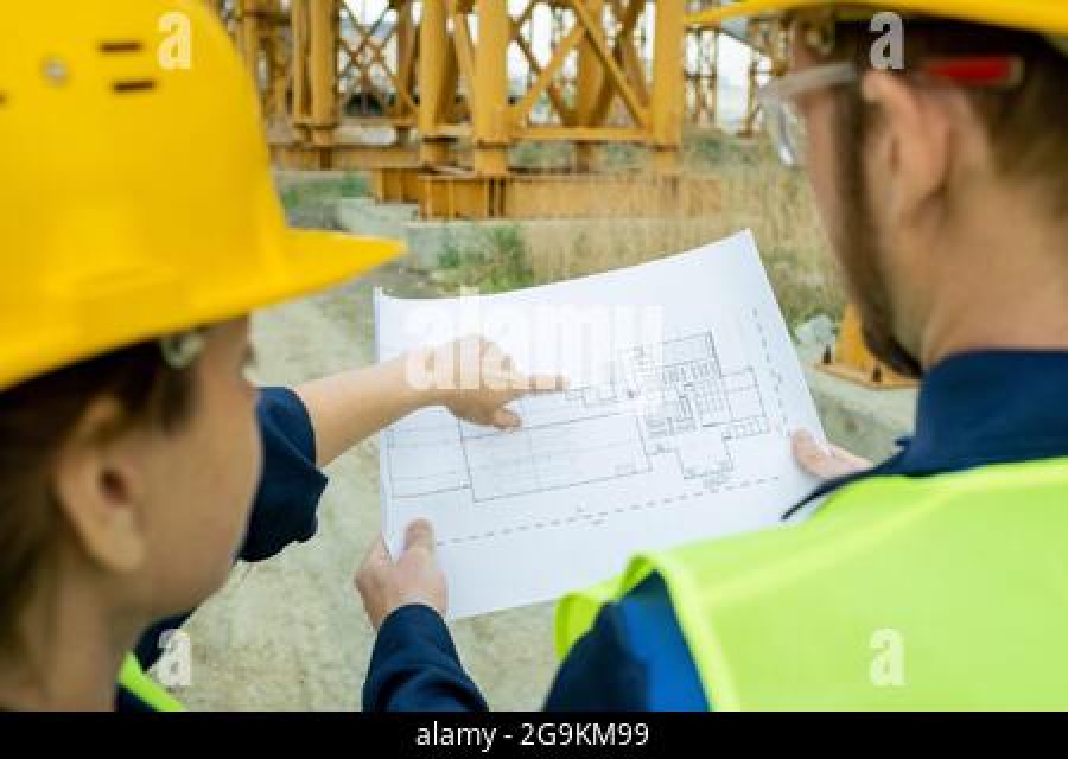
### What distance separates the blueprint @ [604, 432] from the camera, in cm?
Around 152.9 cm.

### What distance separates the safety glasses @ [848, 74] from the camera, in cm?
Around 111.5 cm.

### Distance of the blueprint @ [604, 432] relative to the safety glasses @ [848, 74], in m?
Around 0.493 m.

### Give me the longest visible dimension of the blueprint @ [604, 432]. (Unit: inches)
Around 14.4 in.

